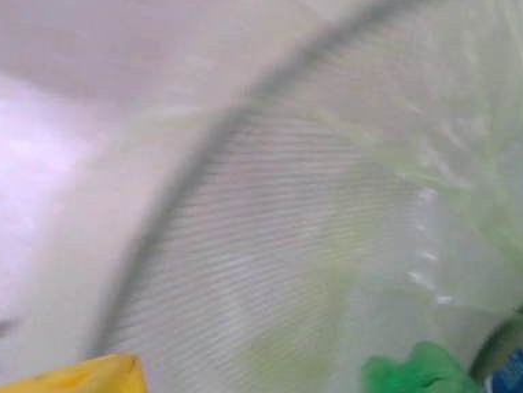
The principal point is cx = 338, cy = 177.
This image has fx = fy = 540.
Hey, could you tell me where the blue label sits relative to the gripper camera? Give me x, y, z in cm, with the axes defined as x right, y down, z forward.
=> 9.6, 11.9, 30.3
